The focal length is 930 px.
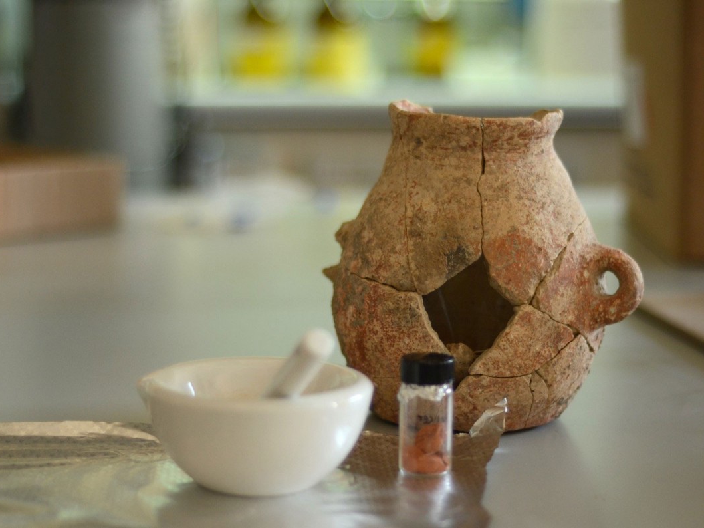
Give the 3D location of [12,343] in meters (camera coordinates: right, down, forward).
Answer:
(-0.32, 0.07, 0.87)

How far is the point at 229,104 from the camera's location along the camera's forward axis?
2.68 m

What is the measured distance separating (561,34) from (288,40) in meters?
0.80

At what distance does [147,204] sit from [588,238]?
155 cm

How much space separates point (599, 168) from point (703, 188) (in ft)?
5.64

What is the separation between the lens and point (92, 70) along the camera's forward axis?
6.83 feet

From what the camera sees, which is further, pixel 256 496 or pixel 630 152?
pixel 630 152

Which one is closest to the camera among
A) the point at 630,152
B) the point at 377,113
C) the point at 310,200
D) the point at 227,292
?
the point at 227,292

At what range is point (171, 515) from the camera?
0.46 meters

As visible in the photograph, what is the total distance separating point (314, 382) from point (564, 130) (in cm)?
242

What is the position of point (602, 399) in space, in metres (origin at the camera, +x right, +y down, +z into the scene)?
(0.19, 0.10, 0.70)

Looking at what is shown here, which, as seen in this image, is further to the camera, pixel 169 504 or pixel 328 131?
pixel 328 131

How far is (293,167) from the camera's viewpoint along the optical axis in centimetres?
278

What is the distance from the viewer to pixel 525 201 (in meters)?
0.57

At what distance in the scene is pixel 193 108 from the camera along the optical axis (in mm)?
2621

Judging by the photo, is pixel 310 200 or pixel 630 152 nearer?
pixel 630 152

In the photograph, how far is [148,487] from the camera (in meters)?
0.49

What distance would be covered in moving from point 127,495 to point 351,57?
2.32 m

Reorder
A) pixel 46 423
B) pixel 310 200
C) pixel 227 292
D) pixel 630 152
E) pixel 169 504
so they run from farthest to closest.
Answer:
pixel 310 200
pixel 630 152
pixel 227 292
pixel 46 423
pixel 169 504

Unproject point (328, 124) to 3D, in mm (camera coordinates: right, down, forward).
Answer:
(-68, -408, 2721)

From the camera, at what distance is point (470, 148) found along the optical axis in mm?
572

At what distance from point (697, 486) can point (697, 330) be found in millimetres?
372

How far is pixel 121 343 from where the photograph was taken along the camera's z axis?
0.88 meters
